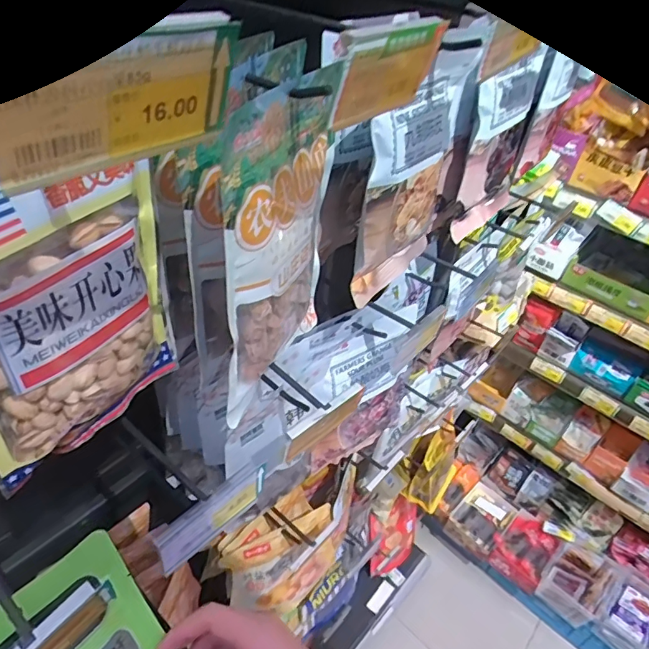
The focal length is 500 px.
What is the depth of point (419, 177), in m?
0.435
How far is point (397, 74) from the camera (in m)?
0.245
